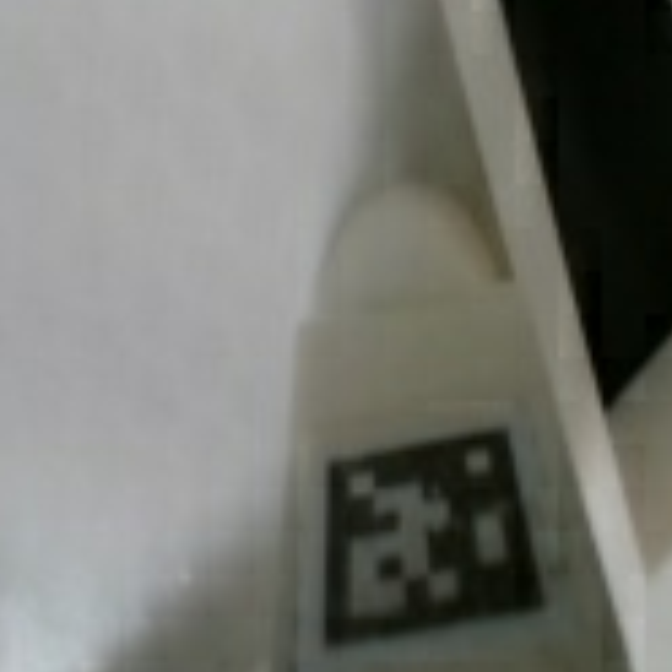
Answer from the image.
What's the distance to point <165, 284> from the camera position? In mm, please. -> 126 millimetres
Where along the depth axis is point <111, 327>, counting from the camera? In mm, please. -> 128 millimetres
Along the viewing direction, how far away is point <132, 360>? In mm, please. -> 129 millimetres
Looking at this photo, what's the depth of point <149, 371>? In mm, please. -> 129 millimetres
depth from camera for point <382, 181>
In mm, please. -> 136 millimetres
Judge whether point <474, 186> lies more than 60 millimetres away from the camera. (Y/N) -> Y
